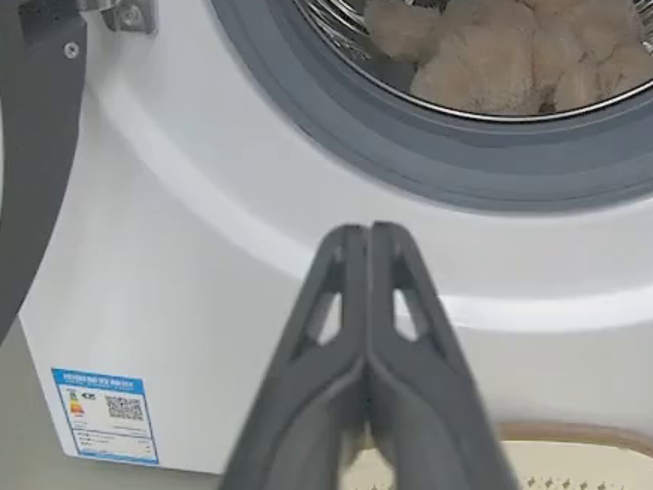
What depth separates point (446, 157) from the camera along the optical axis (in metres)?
0.42

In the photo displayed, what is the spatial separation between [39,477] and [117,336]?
20.3 centimetres

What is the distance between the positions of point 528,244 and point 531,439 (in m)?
0.15

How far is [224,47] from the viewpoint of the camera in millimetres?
387

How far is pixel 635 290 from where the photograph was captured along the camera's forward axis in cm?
43.8

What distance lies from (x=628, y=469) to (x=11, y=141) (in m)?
0.44

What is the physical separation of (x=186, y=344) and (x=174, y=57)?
0.672 ft

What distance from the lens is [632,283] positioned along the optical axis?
436 millimetres

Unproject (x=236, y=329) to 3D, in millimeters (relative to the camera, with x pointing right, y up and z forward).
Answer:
(-60, -56, 492)

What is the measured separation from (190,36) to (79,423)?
0.34 meters

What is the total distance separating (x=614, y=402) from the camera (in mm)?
482

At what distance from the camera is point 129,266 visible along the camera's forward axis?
47.0 cm

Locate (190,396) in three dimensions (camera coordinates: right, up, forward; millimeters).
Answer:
(-99, -110, 546)

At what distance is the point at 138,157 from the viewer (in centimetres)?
41.5

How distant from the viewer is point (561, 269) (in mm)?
440

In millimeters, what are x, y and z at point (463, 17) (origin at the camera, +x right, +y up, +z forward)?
(119, 202, 626)

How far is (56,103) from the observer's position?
33.6cm

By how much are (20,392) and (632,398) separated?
20.98 inches
